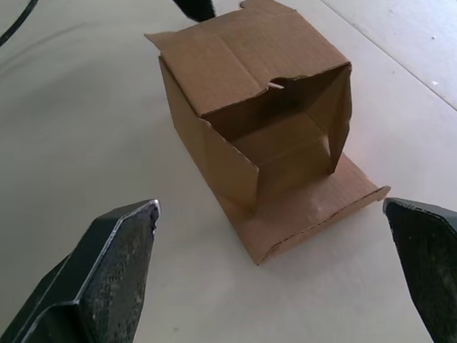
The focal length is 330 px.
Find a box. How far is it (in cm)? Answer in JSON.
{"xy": [258, 85], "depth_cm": 19.2}
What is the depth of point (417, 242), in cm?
8.5
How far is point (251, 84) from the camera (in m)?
0.193
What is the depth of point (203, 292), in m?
0.185
